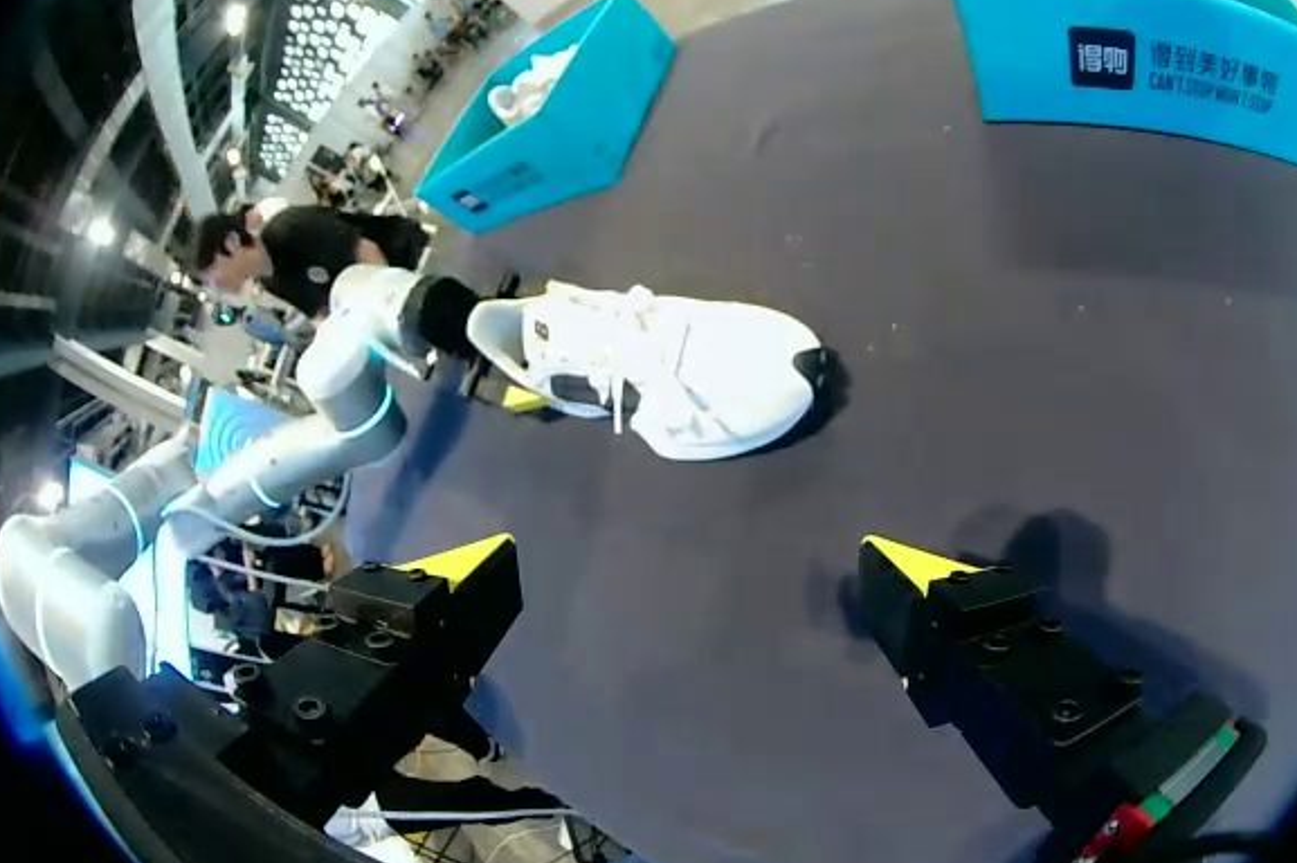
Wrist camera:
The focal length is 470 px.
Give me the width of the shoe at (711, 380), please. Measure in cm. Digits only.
10

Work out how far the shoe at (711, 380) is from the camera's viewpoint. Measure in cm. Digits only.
28

